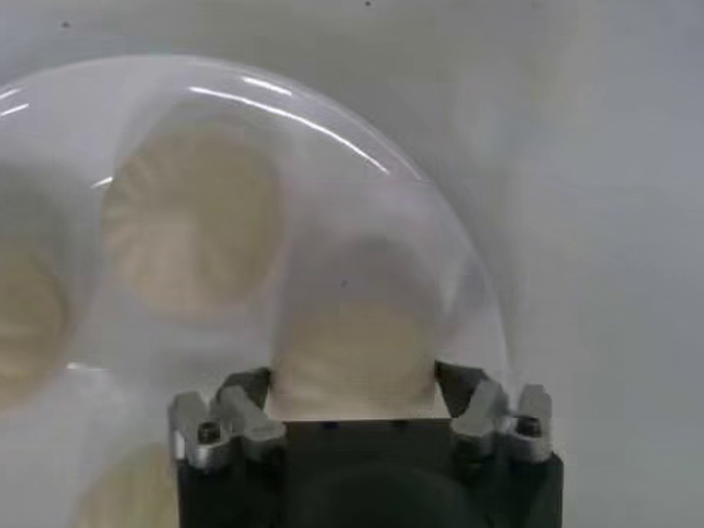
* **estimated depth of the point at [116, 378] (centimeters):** 22.9
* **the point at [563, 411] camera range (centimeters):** 26.7
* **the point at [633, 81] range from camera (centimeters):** 28.5
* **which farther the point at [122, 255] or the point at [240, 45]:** point at [240, 45]
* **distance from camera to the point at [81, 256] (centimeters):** 22.7
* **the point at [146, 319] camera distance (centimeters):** 23.2
